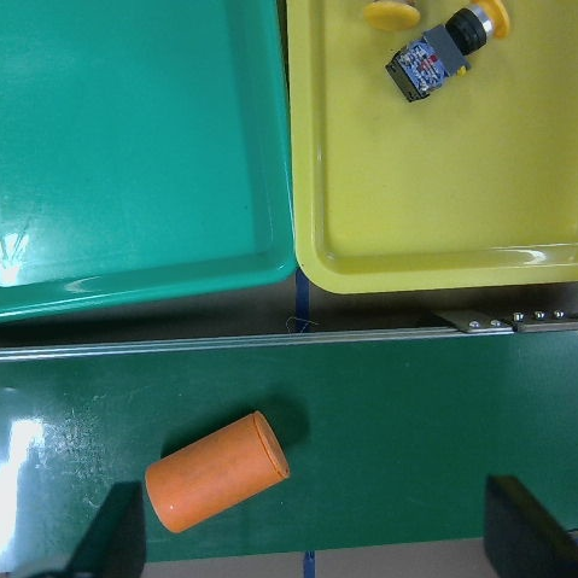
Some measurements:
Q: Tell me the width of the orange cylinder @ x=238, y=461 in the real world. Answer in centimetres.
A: 4.7
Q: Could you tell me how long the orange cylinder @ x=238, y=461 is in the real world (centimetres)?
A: 8.9
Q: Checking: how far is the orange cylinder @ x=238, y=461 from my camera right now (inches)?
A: 13.7
